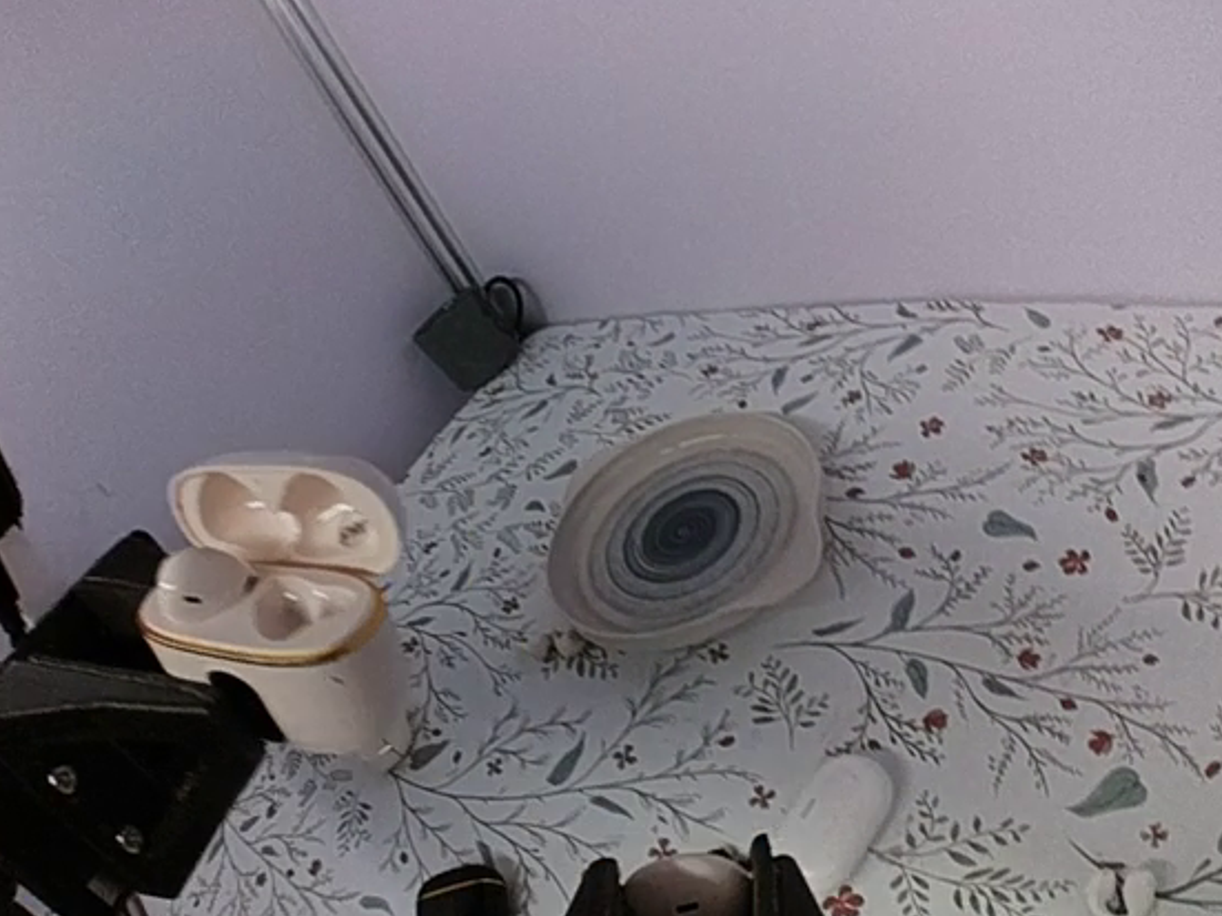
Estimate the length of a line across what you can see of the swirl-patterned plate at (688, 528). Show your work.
Real span ≈ 18.0 cm
Edge pixels: (550, 592), (819, 475)
Apparent span = sqrt((819 - 550)^2 + (592 - 475)^2) = 293 px
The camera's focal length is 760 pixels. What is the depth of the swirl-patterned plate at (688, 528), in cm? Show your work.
Depth = focal length * real span / apparent span = 760 * 18.0 / 293 = 46.7 cm
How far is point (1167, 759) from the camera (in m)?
0.258
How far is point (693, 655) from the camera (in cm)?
41.3
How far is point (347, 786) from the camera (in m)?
0.448
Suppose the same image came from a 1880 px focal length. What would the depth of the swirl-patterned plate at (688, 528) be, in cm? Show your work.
Depth = focal length * real span / apparent span = 1880 * 18.0 / 293 = 115.5 cm
